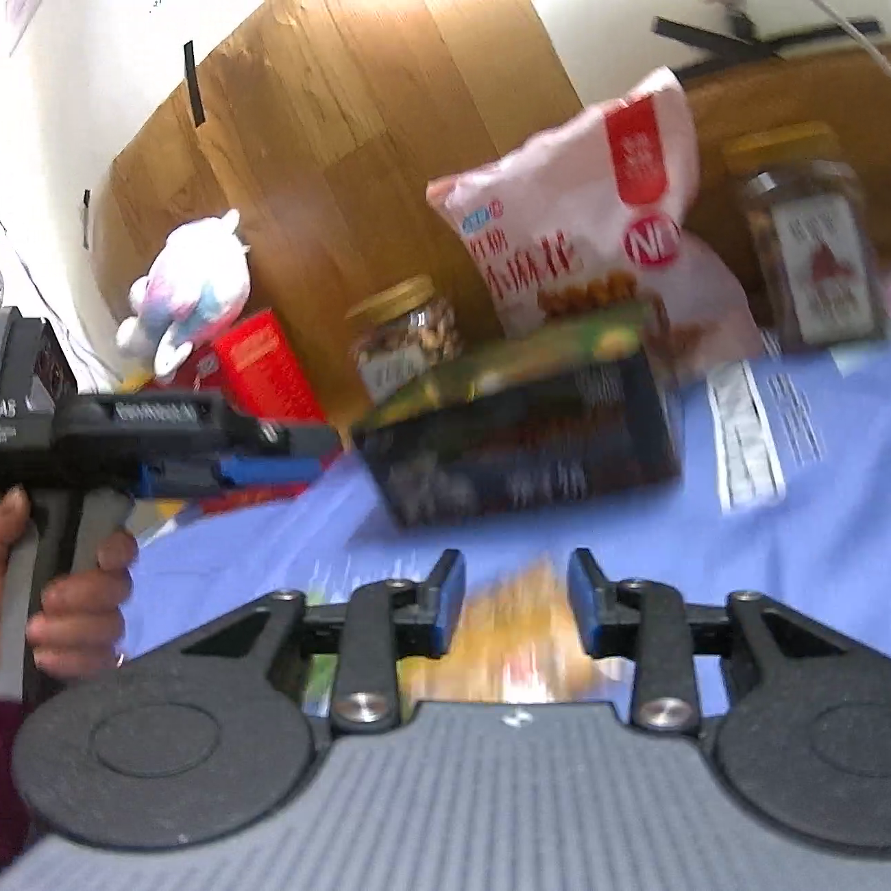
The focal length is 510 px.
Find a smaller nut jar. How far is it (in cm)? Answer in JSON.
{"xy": [408, 323], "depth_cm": 43.0}
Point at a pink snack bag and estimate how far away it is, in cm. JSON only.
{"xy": [567, 227], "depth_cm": 35.8}
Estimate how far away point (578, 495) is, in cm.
29.0
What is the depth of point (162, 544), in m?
0.506
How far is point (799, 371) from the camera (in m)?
0.304
